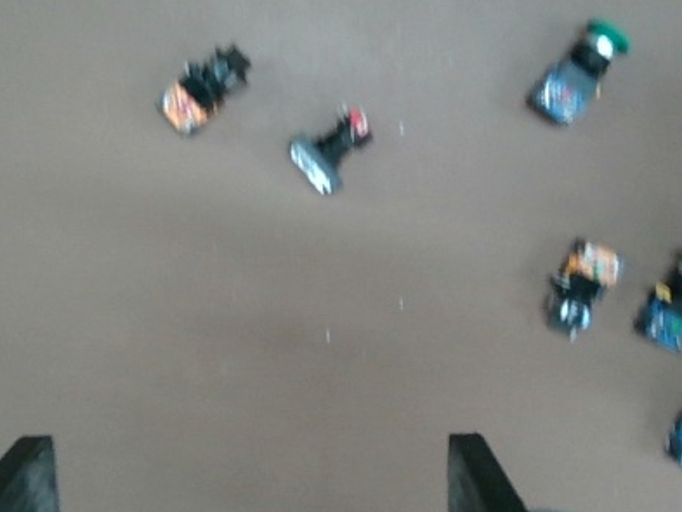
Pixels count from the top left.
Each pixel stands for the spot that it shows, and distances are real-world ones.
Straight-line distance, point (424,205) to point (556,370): 185 mm.
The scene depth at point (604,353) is 595 mm.
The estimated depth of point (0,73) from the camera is 521 mm.
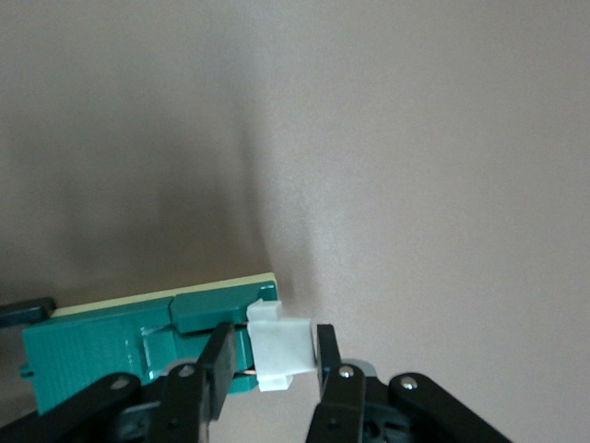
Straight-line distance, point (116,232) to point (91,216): 15 mm.
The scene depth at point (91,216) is 191 mm.
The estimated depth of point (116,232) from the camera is 193 mm.
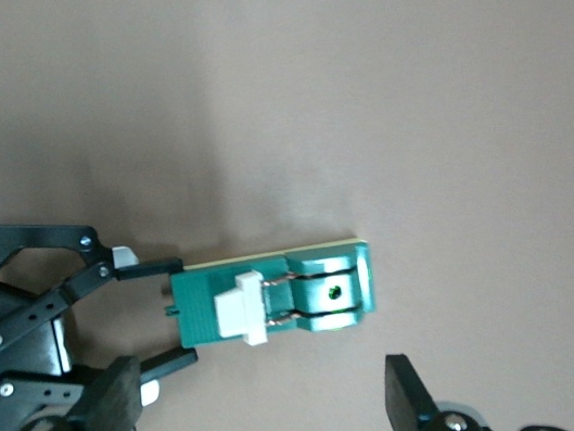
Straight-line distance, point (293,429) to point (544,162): 257 mm.
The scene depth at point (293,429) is 284 mm.
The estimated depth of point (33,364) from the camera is 218 mm.
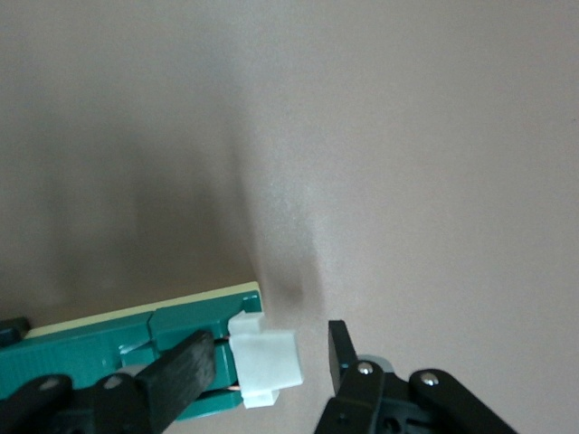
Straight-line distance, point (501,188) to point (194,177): 189 mm.
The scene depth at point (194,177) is 190 mm.
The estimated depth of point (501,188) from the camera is 220 mm.
